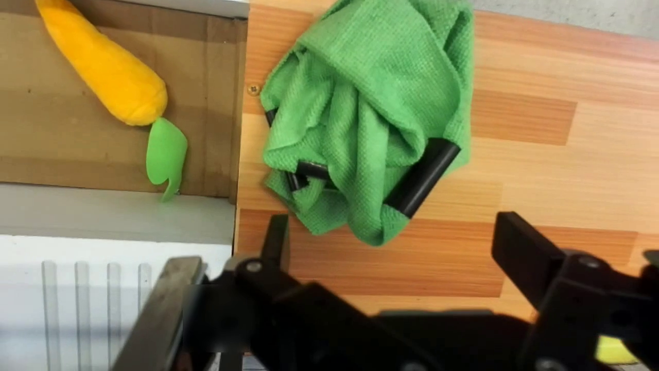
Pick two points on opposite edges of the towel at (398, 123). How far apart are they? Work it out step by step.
Real size ≈ 11.8 cm
Endpoints: (268, 123), (470, 123)
Size in pixels = 470 - 268 = 202 px
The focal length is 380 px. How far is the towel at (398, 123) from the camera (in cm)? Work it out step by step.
Depth = focal length × real size / size in pixels = 380 × 11.8 / 202 = 22.2 cm
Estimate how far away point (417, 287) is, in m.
0.280
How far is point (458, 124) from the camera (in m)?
0.218
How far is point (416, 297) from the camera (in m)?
0.282
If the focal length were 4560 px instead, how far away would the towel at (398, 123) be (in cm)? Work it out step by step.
Depth = focal length × real size / size in pixels = 4560 × 11.8 / 202 = 266.4 cm
